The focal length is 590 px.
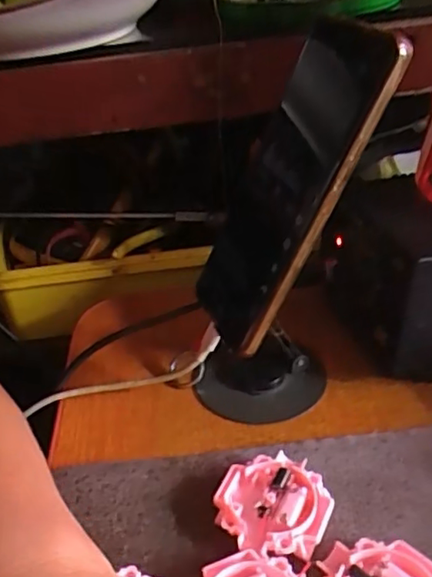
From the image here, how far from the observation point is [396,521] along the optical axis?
0.280 metres

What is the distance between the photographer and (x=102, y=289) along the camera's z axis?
0.501 meters

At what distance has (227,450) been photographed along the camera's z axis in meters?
0.326

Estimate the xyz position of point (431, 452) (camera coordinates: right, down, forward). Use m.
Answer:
(0.115, 0.088, 0.315)

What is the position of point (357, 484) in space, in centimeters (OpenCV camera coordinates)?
(7.2, 9.9, 29.8)

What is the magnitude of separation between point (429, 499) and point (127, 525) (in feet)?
0.489

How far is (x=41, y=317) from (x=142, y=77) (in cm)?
23.3

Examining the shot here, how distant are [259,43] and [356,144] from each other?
168mm

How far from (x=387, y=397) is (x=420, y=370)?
27mm

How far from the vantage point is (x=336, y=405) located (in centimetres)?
35.5

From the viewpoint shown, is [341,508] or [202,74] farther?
[202,74]

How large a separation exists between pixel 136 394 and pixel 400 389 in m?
0.163

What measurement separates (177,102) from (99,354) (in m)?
0.178

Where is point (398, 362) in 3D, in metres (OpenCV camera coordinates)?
(0.111, 0.045, 0.362)

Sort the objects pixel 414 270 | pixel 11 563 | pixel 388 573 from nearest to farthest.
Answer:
pixel 11 563, pixel 388 573, pixel 414 270

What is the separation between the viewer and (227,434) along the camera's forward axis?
1.114 feet

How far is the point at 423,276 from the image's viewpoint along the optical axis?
321mm

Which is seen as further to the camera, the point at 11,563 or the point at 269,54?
the point at 269,54

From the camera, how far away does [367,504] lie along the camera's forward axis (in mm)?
289

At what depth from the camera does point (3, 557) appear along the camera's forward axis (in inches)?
7.07

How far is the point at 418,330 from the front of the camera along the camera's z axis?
34.7 centimetres

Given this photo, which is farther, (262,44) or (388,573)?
(262,44)

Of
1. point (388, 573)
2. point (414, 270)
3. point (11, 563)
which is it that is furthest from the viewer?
point (414, 270)
